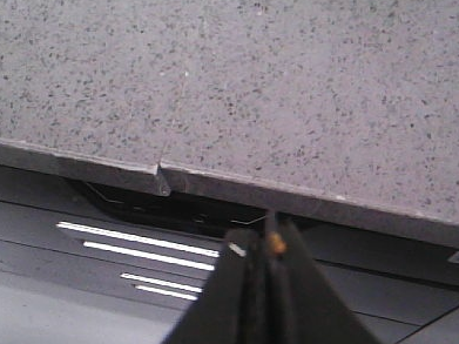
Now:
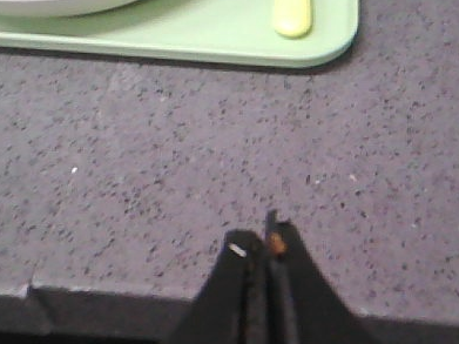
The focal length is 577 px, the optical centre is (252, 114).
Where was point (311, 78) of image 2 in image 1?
[396, 1]
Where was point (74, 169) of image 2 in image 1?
[187, 73]
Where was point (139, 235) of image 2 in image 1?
[241, 135]
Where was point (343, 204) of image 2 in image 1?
[412, 125]
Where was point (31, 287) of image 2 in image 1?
[159, 167]
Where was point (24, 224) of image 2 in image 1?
[150, 117]
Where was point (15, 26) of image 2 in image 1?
out of view
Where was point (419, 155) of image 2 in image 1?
out of view
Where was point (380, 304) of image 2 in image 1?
[433, 210]
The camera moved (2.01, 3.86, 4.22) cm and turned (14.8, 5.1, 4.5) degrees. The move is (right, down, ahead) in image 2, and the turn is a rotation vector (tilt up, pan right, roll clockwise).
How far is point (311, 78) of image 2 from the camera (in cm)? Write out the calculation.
In image 1: (396, 1)
Lens distortion: small
With the camera's turn undone = (396, 1) rotated by (-14.8, -5.1, -4.5) degrees = (337, 144)
Disparity in y = 144 - 78 = 66 px
Pixels from centre = 144 - 114 = 30 px
Depth = (focal length * move down - pixels from centre * move ahead) / disparity = (577 * 3.86 - 30 * 4.22) / 66 = (2227.22 - 126.6) / 66 = 2100.62 / 66 = 31.8 cm
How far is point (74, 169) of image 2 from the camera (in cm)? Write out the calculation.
In image 1: (187, 73)
Lens distortion: small
With the camera's turn undone = (187, 73) rotated by (-14.8, -5.1, -4.5) degrees = (135, 231)
Disparity in y = 231 - 169 = 62 px
Pixels from centre = 231 - 114 = 117 px
Depth = (focal length * move down - pixels from centre * move ahead) / disparity = (577 * 3.86 - 117 * 4.22) / 62 = (2227.22 - 493.74) / 62 = 1733.48 / 62 = 28.0 cm
